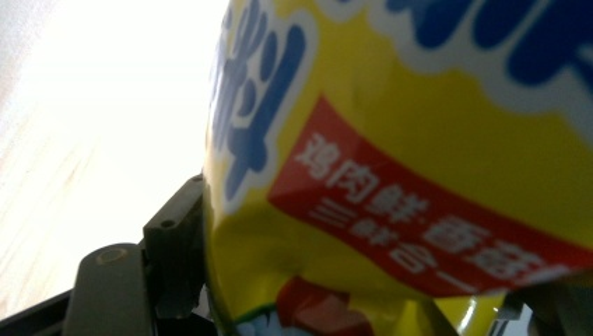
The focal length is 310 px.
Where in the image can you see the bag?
(420, 175)

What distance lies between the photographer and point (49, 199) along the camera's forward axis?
0.210 metres

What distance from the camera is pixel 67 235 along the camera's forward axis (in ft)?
0.834

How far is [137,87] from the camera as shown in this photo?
0.774ft

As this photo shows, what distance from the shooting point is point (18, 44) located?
13.8 cm

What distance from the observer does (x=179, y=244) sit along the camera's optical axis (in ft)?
0.252

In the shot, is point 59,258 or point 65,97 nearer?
point 65,97

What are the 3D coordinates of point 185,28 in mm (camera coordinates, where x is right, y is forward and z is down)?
(-92, 252, -116)

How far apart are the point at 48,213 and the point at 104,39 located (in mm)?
132

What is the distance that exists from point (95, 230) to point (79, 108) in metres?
0.153

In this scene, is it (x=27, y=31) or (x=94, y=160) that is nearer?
(x=27, y=31)

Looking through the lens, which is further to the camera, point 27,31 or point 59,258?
point 59,258

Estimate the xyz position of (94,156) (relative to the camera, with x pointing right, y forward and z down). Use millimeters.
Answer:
(-155, 232, -9)

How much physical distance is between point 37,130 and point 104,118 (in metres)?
0.050

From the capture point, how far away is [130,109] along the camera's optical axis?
0.795ft

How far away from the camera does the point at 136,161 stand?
29.7 cm

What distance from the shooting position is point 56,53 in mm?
158

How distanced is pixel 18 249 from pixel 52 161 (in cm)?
7.1
